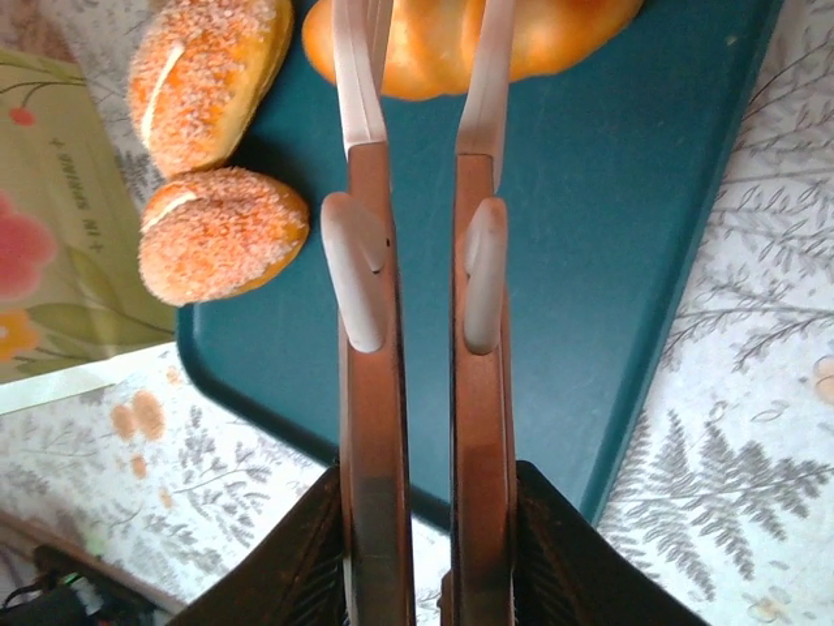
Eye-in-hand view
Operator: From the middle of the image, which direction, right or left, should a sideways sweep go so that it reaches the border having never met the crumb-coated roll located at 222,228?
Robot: right
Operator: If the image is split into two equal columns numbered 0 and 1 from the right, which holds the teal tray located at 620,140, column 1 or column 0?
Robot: column 0
